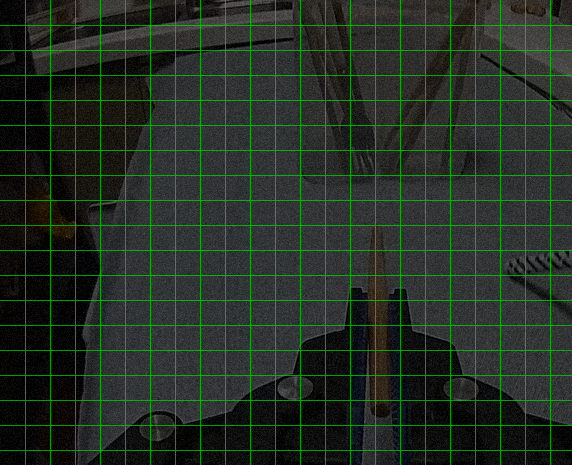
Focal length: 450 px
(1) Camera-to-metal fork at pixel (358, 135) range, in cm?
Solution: 34.9 cm
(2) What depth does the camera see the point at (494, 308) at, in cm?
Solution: 24.4 cm
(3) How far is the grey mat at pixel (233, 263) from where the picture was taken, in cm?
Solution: 30.1 cm
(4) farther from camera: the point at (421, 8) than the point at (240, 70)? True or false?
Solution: false
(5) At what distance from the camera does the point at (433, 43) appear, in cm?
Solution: 29.8 cm
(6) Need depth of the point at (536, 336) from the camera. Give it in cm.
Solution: 22.1 cm
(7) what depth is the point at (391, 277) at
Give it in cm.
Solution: 27.7 cm
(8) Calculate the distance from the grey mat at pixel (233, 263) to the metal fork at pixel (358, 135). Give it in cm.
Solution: 14.5 cm
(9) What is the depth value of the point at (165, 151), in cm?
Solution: 45.0 cm
